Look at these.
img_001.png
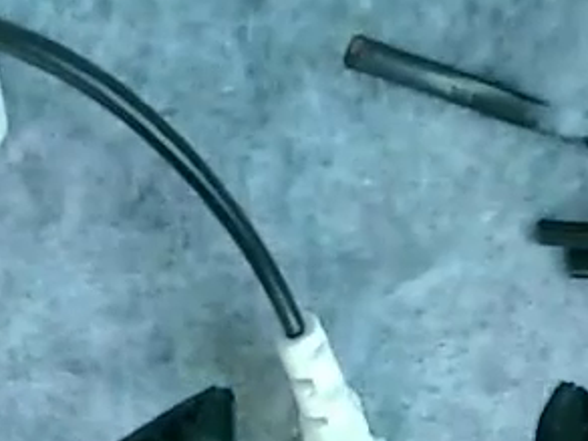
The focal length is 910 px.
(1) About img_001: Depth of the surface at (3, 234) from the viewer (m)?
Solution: ~0.141 metres.
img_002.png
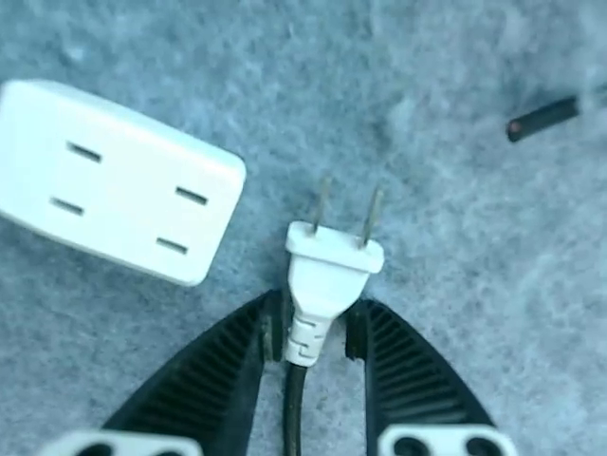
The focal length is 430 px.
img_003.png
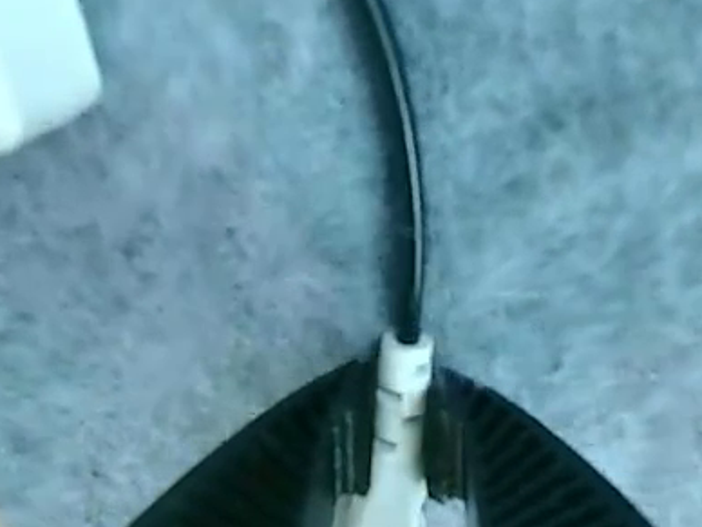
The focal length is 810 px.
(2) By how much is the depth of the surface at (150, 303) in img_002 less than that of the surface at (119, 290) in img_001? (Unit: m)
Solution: 0.032 metres.
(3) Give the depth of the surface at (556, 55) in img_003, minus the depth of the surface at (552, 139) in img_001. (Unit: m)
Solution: -0.056 metres.
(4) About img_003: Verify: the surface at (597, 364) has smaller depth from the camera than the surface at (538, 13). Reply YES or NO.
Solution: NO.
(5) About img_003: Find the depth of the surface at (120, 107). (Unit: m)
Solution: ~0.107 metres.
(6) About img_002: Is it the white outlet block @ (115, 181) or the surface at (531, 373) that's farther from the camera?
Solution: The surface at (531, 373).
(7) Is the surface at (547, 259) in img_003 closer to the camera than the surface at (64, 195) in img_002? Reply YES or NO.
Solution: NO.
